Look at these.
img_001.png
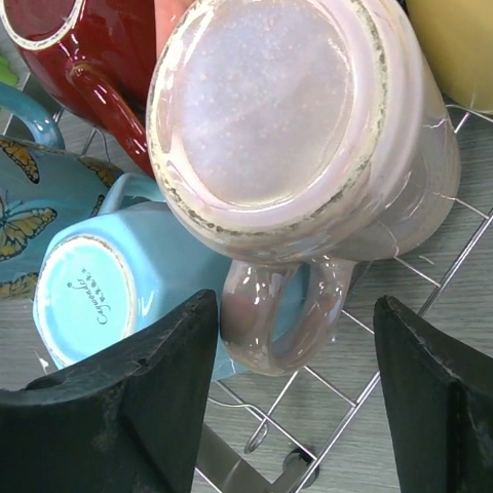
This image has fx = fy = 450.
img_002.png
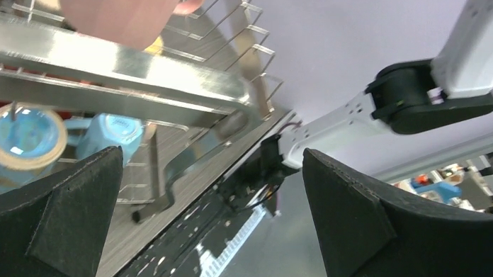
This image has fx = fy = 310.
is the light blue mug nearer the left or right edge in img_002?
Left

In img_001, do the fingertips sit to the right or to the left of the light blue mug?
Right

